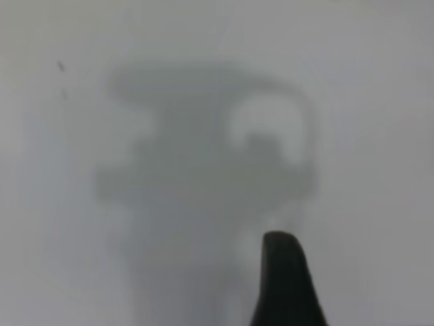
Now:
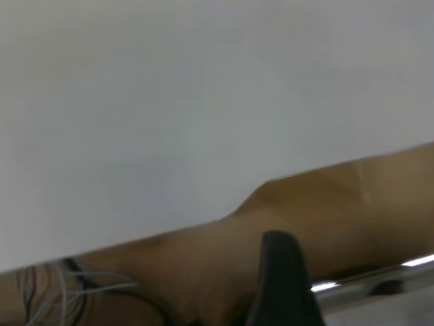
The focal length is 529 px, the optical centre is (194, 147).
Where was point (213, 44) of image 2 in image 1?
[352, 145]
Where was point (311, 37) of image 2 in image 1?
out of view
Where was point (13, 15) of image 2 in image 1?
[113, 69]
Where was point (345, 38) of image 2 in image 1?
out of view
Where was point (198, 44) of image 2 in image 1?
[333, 142]
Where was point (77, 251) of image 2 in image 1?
out of view
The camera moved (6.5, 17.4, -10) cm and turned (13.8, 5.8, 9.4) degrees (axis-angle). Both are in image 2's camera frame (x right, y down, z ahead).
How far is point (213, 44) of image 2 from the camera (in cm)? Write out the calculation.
Same point in image 1: (352, 145)
Lens distortion: small
Corrected for the turn = (352, 145) rotated by (-13.8, -5.8, -9.4) degrees = (306, 251)
Disparity in y = 251 − 44 = 207 px
Pixels from centre = 251 − 147 = 104 px
Depth = (focal length × move down − pixels from centre × move ahead) / disparity = (529 × 17.4 − 104 × (-10)) / 207 = (9204.6 − (-1040)) / 207 = 10244.6 / 207 = 49.5 cm
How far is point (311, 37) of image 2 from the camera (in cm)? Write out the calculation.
Same point in image 1: out of view, so can't triangulate
Depth by eye ≈ 49.8 cm
